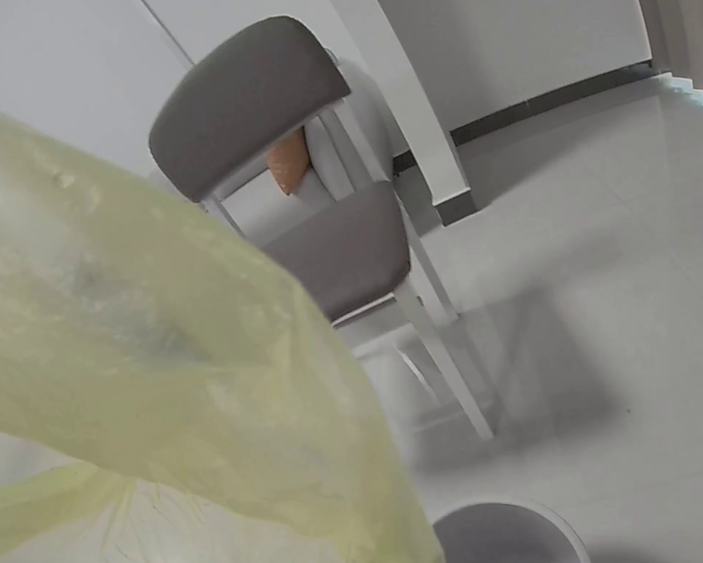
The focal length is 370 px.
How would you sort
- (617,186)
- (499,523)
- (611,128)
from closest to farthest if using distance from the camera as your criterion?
(499,523)
(617,186)
(611,128)

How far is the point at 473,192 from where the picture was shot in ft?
4.758

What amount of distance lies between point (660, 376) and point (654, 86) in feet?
5.463

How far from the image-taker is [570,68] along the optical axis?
5.133 ft

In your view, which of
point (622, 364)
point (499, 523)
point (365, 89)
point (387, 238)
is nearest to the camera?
point (499, 523)

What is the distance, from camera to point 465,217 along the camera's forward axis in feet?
4.374

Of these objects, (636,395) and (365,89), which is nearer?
(636,395)

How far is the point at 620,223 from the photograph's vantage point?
2.971 feet

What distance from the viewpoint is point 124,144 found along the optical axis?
2037mm

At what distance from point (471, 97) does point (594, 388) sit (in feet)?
5.149

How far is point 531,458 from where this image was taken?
585 millimetres

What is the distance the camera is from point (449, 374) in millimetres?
564

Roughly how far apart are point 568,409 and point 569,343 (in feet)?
0.550

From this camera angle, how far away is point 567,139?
1399mm

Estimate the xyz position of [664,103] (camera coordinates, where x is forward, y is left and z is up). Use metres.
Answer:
(1.267, -1.298, 0.841)

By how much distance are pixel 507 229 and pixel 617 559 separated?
969mm

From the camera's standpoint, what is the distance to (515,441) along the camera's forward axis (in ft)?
2.058

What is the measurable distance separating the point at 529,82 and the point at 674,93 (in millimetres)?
674

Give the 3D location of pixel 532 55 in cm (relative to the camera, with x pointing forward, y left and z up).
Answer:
(157.0, -81.0, 109.5)

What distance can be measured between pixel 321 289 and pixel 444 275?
2.353 feet

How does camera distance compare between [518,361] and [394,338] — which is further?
[394,338]

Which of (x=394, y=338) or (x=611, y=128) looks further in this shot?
(x=611, y=128)

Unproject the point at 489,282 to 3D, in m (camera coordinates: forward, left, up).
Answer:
(1.011, -0.380, 0.007)
